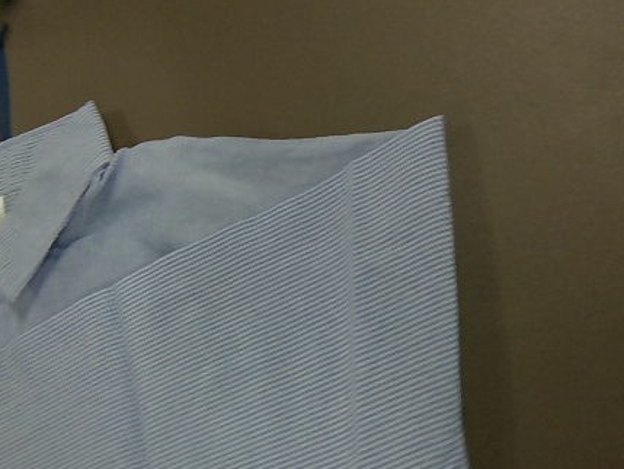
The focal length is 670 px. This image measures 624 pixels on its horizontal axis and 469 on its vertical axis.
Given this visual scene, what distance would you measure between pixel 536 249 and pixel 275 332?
5.01 inches

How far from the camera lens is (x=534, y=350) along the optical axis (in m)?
0.288

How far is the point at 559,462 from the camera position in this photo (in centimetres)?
27.2

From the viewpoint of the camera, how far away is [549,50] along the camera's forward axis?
322 millimetres

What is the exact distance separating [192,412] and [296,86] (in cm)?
17.9

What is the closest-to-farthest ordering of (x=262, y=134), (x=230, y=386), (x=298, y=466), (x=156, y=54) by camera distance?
(x=298, y=466) → (x=230, y=386) → (x=262, y=134) → (x=156, y=54)

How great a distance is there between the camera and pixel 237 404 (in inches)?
12.64

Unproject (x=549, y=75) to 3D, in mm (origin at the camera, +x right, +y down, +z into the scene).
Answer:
(111, -74, 319)

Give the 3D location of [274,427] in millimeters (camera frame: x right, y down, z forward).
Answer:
(-18, 90, 311)

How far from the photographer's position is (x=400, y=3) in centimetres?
35.7

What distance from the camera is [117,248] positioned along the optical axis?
0.377 metres

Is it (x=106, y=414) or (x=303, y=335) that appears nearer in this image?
(x=303, y=335)

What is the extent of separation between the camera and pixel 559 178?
0.304m

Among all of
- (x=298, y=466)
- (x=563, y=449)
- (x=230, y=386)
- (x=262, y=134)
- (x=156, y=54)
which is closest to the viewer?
(x=563, y=449)

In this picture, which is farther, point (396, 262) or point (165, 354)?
point (165, 354)

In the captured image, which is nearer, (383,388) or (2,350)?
(383,388)

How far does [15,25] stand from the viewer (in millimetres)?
453

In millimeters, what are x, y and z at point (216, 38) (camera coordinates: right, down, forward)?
(-55, -112, 395)

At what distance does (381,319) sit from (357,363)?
0.023 meters

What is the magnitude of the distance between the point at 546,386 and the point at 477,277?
5.6 centimetres

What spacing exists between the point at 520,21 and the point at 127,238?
0.766ft

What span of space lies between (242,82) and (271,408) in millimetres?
180

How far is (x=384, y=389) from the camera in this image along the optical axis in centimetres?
29.4
